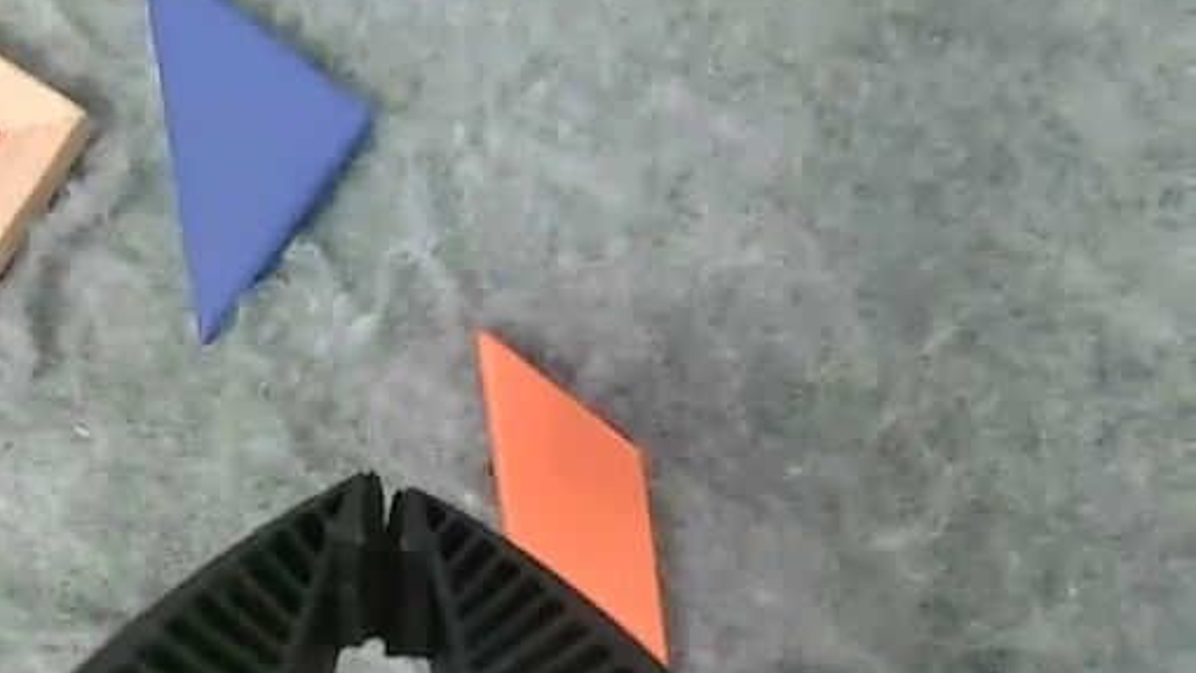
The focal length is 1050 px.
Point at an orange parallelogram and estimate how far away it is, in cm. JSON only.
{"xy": [571, 486], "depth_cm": 18.3}
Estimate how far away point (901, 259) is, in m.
0.20
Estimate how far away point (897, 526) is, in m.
0.19
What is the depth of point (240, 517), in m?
0.18
